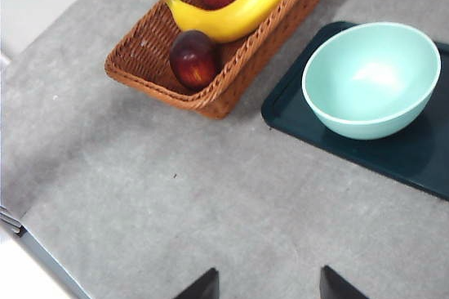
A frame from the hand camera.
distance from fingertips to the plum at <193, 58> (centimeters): 35.9
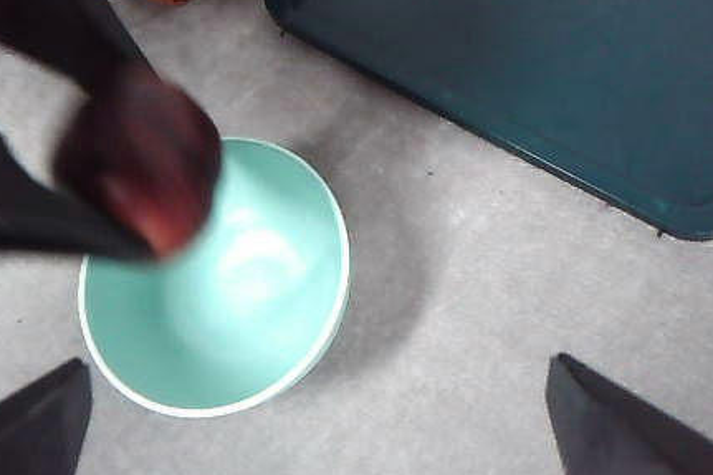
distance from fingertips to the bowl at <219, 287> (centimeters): 25.1
